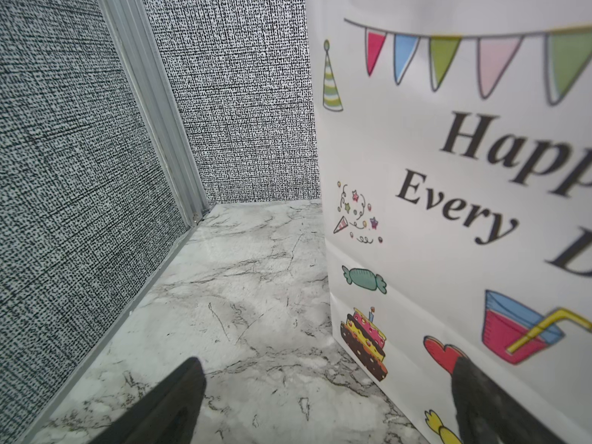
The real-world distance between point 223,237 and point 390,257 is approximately 31.4 centimeters.
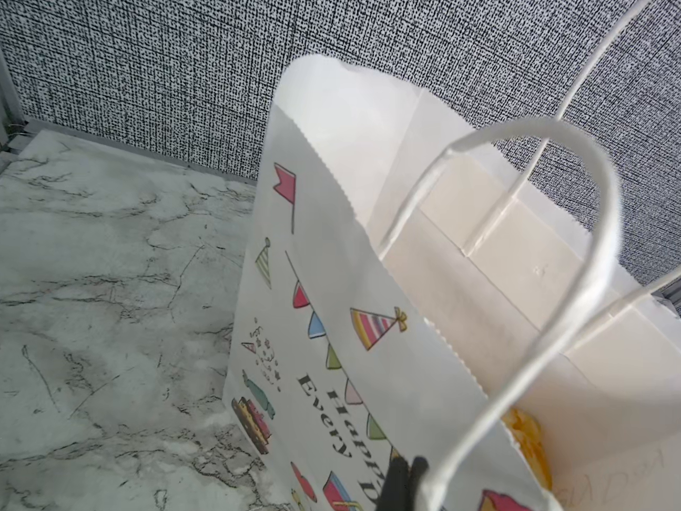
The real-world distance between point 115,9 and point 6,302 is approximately 27.0 centimeters.
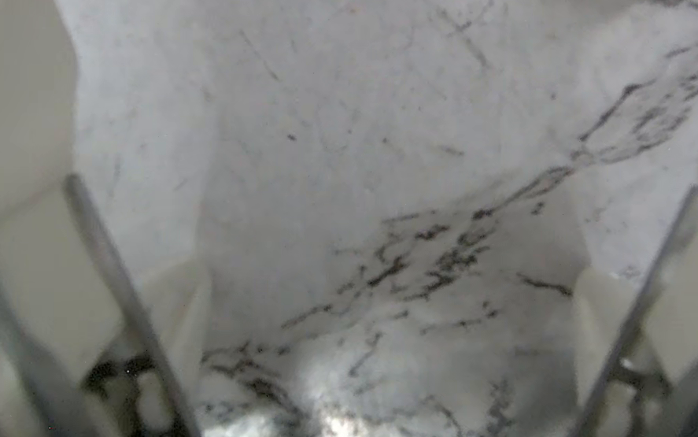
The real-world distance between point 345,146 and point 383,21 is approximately 2.1 centimeters.
